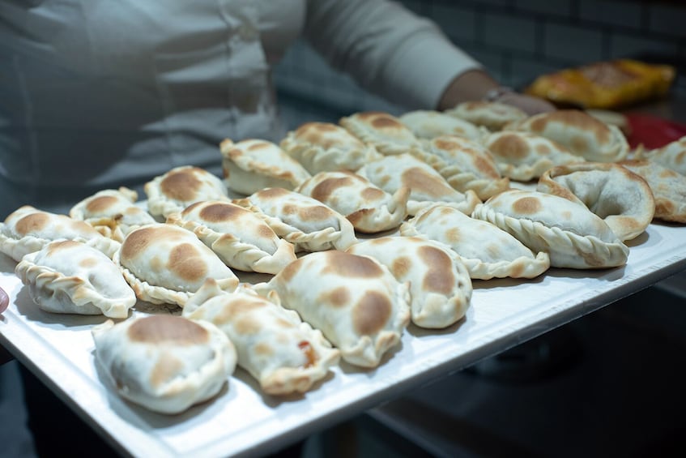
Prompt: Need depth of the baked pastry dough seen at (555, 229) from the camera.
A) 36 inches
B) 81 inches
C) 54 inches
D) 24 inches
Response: A

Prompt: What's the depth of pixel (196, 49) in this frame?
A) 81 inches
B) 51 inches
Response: B

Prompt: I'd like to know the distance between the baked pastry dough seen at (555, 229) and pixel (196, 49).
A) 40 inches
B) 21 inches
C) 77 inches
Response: B

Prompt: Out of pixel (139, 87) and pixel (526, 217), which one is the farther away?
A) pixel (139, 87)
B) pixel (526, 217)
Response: A

